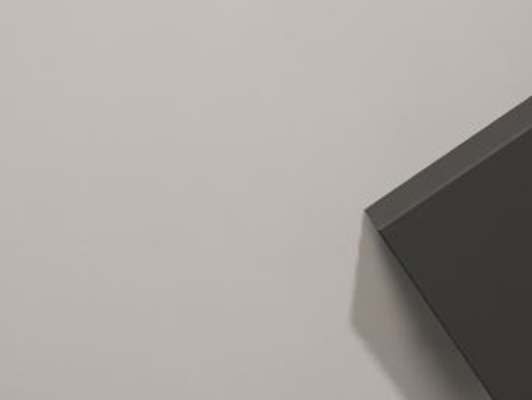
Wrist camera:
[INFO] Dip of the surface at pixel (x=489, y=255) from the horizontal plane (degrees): 0°
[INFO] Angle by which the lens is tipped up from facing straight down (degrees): 11°
